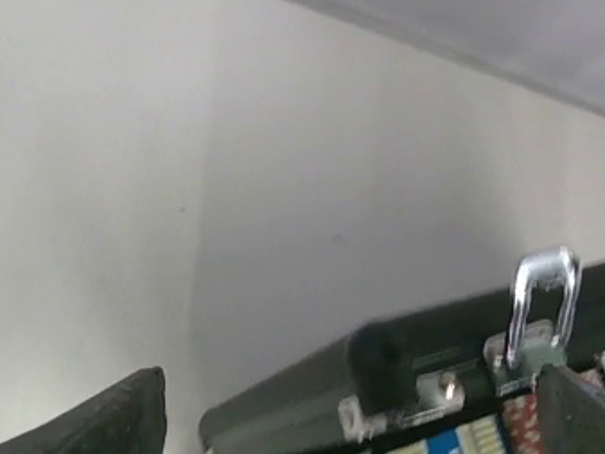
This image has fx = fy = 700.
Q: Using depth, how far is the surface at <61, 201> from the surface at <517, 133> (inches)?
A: 14.0 inches
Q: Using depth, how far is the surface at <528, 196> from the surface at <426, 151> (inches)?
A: 3.8 inches
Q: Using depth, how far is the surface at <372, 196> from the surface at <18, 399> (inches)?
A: 10.2 inches
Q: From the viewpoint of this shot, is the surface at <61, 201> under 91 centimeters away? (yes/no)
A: Yes
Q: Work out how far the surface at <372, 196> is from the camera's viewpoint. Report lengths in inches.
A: 19.6 inches
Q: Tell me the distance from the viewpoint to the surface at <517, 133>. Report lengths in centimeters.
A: 57.2 centimeters
